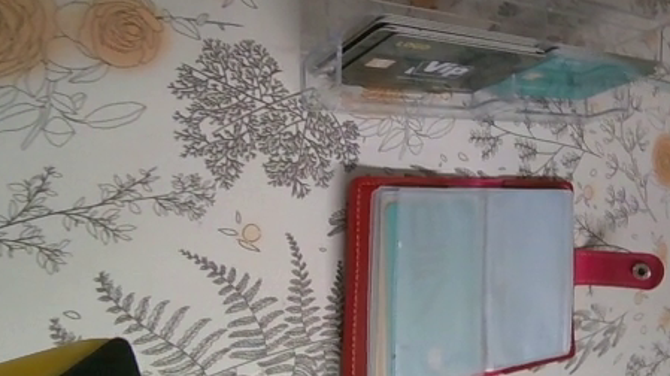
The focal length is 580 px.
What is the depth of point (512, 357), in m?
0.307
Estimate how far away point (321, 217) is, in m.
0.254
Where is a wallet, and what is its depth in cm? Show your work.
Position in the image: (467, 267)
Edge pixels: (502, 178), (502, 372)
Size in the image = 372 - 178 = 194 px
Real size: about 10.1 cm
Distance = focal length * real size / size in the image = 580 * 10.1 / 194 = 30.2 cm
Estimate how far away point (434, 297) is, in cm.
27.6
